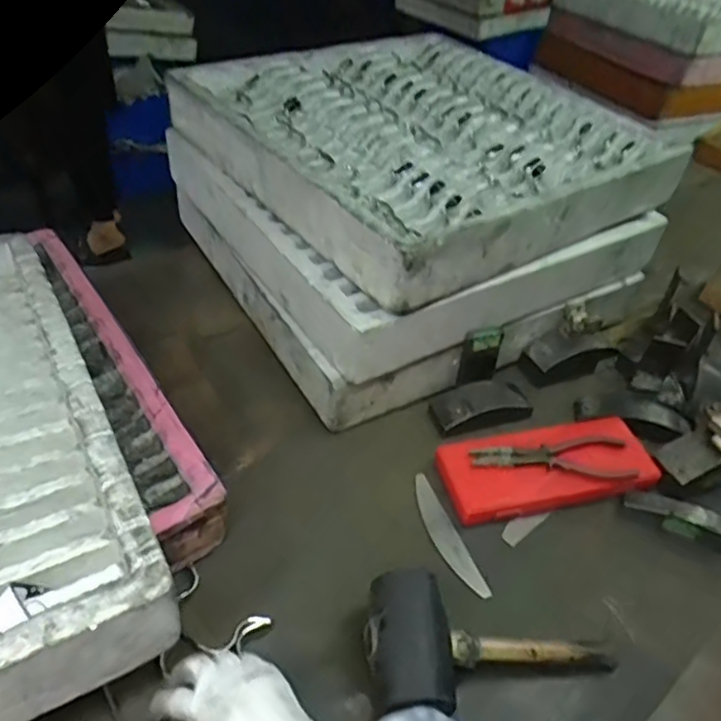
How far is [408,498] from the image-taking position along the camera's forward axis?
28.35 inches

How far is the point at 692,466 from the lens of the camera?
2.383 ft

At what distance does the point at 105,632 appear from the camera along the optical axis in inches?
16.16

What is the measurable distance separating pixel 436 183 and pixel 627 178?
0.258 metres

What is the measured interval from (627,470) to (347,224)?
0.433 metres

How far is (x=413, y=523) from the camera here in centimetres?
69.7

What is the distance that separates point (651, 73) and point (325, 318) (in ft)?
5.694

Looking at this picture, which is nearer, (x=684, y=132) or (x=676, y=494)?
(x=676, y=494)

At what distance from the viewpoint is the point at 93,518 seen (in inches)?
19.63

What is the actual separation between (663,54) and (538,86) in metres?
1.008

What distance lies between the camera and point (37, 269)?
701 mm

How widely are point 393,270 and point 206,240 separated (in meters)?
0.460

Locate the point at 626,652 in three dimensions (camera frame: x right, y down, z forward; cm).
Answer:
(25.1, 27.6, 59.4)

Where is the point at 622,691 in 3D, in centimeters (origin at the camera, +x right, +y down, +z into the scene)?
(24.2, 30.6, 58.1)

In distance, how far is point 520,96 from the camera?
0.959 m

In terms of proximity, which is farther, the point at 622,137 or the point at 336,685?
the point at 622,137

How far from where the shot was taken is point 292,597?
644 millimetres

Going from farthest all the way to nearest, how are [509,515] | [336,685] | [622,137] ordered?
[622,137], [509,515], [336,685]

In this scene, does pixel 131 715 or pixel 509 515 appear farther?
pixel 509 515

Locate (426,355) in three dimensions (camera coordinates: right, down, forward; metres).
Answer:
(0.081, -0.007, 0.773)

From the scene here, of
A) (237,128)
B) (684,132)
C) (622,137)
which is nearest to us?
(237,128)

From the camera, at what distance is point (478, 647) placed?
0.559m

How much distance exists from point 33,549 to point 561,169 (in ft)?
2.389
